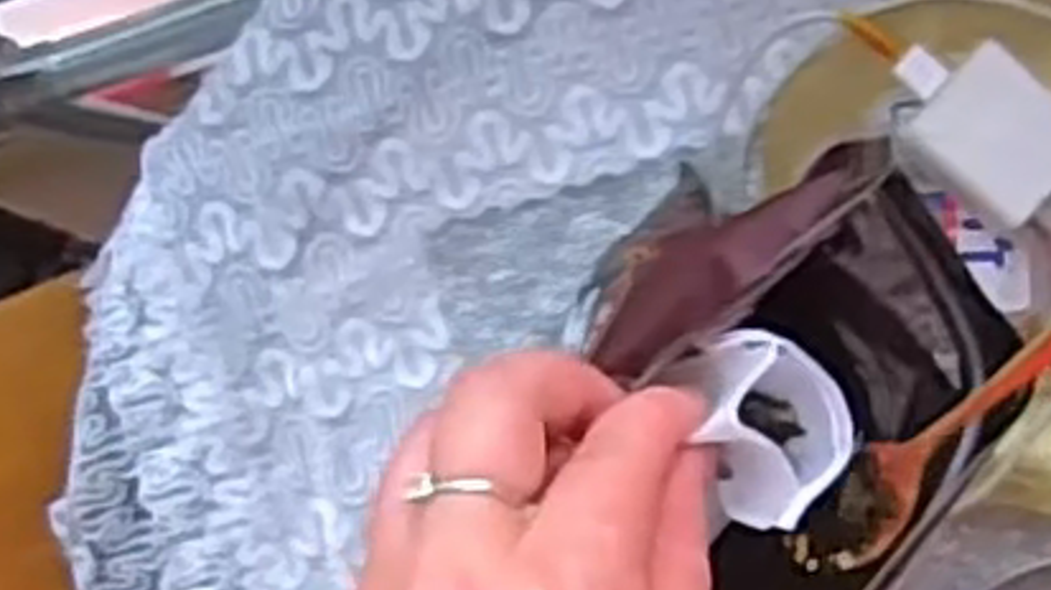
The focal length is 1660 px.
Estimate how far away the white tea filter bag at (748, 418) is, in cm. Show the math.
Endpoints: (716, 336), (796, 530)
Real size ≈ 4.5 cm
Size in the image = √((796 - 716)² + (530 - 336)²) = 210 px
Depth = focal length × real size / size in the image = 1660 × 4.5 / 210 = 35.6 cm
